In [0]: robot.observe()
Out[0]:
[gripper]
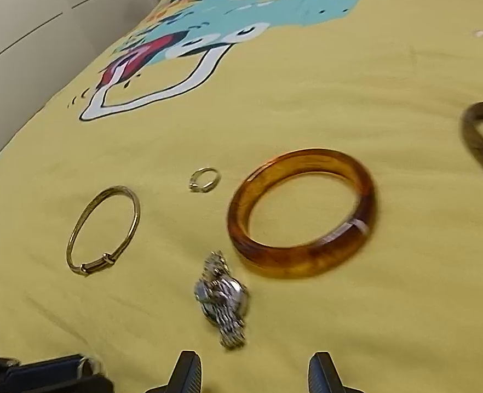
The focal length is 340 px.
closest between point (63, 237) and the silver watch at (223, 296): The silver watch at (223, 296).
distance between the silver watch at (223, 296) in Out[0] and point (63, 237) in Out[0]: 6 in.
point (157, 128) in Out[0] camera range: 12 in.
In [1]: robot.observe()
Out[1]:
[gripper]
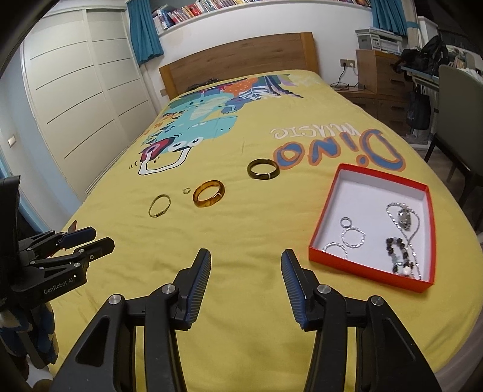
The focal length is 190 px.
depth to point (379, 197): 12 in.
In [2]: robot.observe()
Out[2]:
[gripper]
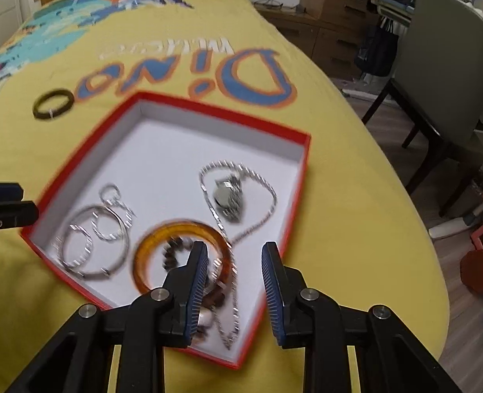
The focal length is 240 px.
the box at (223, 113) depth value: 9 in.
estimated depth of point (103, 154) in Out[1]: 44 in.
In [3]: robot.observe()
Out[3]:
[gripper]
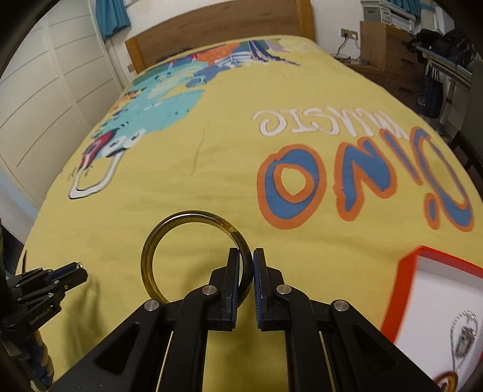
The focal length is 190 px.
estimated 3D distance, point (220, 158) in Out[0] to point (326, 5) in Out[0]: 16 in.
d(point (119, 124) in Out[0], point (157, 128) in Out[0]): 3 in.
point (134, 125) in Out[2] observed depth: 10 in.
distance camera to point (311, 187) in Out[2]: 9 in.
